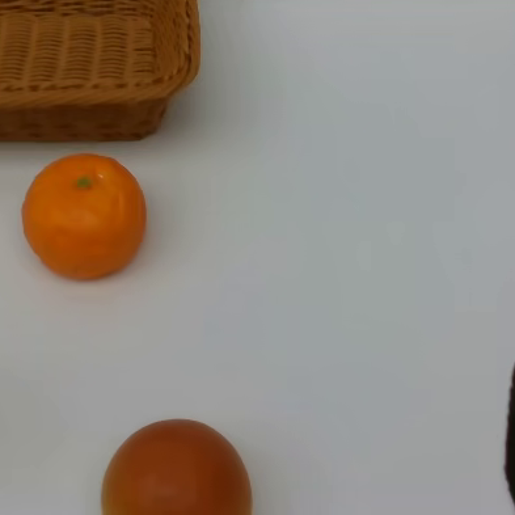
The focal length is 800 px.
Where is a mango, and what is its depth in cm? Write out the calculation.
Position in the image: (178, 471)
Opposite edges: (108, 467), (244, 467)
Size in the image = 244 - 108 = 136 px
True size ~ 5.9 cm
Depth = focal length * true size / size in the image = 800 * 5.9 / 136 = 34.7 cm
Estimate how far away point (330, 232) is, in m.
0.487
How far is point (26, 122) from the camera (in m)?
0.512
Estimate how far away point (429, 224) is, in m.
0.493
